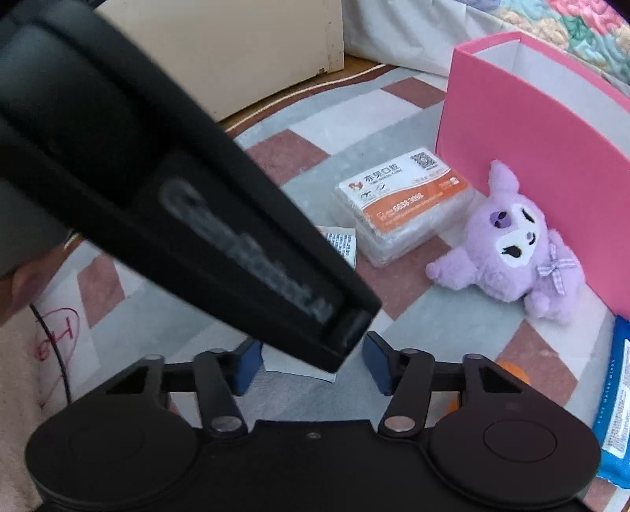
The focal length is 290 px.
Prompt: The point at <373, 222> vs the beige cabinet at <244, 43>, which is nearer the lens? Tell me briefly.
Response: Should be the point at <373, 222>.

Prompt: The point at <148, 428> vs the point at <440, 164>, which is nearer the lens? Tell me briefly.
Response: Should be the point at <148, 428>.

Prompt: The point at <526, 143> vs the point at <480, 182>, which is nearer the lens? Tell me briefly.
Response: Should be the point at <526, 143>.

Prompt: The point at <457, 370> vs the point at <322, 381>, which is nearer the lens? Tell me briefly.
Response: Should be the point at <457, 370>.

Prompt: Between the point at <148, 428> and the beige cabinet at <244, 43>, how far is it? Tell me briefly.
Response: Looks like 33.8 cm.

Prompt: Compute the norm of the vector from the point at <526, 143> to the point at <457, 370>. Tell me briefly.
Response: They're about 16.5 cm apart.

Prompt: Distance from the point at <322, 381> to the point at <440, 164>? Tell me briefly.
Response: Around 16.6 cm.

